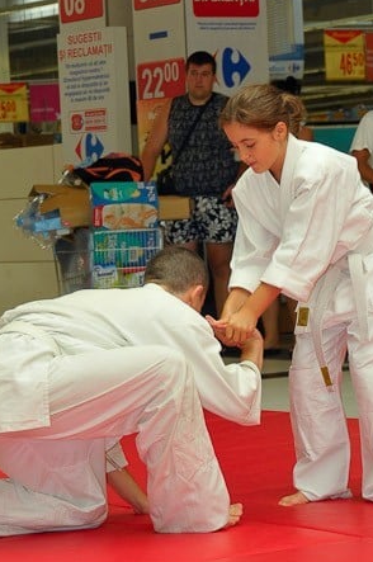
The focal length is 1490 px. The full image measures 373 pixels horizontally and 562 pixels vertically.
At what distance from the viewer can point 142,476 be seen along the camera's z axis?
198 inches

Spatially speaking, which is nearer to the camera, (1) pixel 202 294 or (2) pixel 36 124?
(1) pixel 202 294

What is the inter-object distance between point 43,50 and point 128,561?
2327 centimetres

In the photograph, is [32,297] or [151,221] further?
[32,297]

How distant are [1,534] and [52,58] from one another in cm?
2276

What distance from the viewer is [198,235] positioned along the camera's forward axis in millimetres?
8177

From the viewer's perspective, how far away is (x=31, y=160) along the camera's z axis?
36.7ft

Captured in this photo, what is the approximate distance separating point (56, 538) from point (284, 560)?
743mm

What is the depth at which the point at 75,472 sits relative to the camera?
158 inches

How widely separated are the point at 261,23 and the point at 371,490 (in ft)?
18.1

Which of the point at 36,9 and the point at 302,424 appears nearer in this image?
the point at 302,424

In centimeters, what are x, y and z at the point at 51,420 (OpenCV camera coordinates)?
(-35, 36, 384)

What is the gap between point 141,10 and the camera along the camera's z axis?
373 inches

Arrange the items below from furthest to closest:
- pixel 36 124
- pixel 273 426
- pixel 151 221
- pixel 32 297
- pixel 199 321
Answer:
1. pixel 36 124
2. pixel 32 297
3. pixel 151 221
4. pixel 273 426
5. pixel 199 321

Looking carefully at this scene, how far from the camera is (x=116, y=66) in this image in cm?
959

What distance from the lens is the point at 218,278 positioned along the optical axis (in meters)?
8.29

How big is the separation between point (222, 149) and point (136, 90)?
1.63 metres

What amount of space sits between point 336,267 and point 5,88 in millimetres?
16744

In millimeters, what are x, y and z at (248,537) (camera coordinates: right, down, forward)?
(160, 667, 3878)

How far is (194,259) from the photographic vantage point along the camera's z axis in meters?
4.14

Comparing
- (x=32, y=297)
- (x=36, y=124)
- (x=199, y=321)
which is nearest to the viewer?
(x=199, y=321)

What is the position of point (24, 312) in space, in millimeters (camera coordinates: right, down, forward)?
(-447, 88, 4121)

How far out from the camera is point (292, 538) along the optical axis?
3.82m
